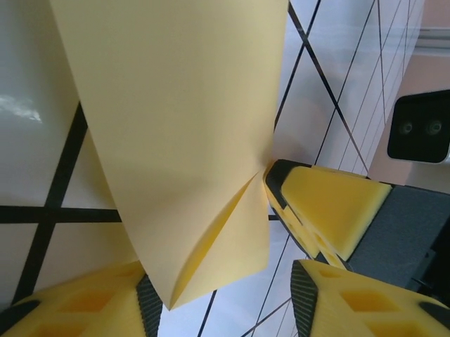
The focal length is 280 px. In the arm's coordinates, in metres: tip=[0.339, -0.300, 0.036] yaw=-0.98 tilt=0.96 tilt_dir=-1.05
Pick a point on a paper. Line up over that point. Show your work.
Paper: pixel (177, 77)
Where the gripper would land: (184, 246)
Error right in the image ≈ 0.008 m (measured in the arm's xy plane; from this camera angle, the point appears left of the landing spot)
Error up in the image ≈ 0.058 m
Image right, in the arm's axes = (cos(yaw), sin(yaw)) = (cos(-0.98), sin(-0.98)) = (0.557, -0.830)
Image up, in the arm's axes = (-sin(yaw), cos(yaw)) = (0.830, 0.557)
Move = error right × image right + error up × image up = 0.008 × (0.557, -0.830) + 0.058 × (0.830, 0.557) = (0.053, 0.026) m
Goal = tip + move = (0.339, -0.300) + (0.053, 0.026) = (0.392, -0.274) m
Length of the move = √(0.053² + 0.026²) = 0.059 m
Lined up before the move (within 0.02 m)? 0.059 ≥ 0.02, so no
